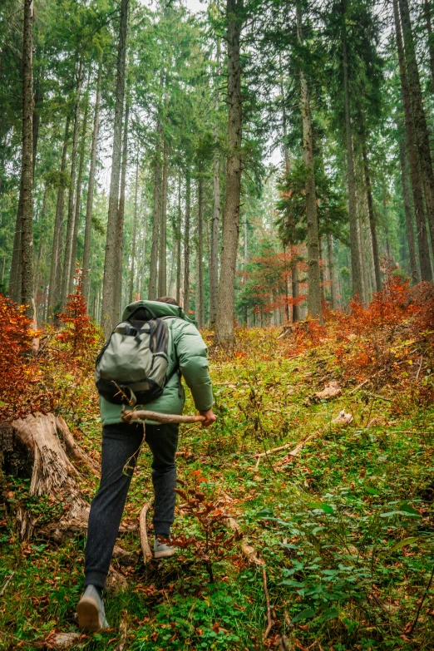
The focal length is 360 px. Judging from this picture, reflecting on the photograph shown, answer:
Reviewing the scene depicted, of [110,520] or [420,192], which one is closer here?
[110,520]

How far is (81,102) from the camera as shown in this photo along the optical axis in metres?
16.7

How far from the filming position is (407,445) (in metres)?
3.95

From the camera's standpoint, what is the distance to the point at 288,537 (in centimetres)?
274

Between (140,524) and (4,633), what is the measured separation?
1.17 meters

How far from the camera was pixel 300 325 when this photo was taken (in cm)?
1220

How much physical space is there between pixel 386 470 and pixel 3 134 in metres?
18.1

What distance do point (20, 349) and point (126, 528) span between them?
2.60 metres

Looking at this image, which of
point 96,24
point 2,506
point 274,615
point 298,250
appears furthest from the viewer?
point 298,250

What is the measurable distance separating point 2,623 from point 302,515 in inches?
75.8

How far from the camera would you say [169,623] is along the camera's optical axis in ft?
6.66

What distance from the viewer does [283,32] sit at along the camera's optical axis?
1123 cm

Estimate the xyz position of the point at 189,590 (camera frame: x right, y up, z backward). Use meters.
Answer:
(-0.17, -1.68, -2.30)

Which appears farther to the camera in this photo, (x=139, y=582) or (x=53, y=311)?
(x=53, y=311)

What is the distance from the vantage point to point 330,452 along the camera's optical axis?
4207 mm

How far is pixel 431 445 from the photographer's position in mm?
3797

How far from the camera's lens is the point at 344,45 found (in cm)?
1437

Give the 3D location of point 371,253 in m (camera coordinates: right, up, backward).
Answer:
(14.31, 6.63, -33.81)

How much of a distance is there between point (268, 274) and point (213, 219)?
892 cm

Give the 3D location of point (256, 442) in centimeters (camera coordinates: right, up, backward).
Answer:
(54, -159, -494)

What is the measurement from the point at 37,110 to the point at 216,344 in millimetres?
11836

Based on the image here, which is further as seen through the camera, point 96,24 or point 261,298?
point 261,298

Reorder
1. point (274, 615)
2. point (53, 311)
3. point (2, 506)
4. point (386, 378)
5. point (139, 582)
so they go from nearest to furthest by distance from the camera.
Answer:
point (274, 615) < point (139, 582) < point (2, 506) < point (386, 378) < point (53, 311)
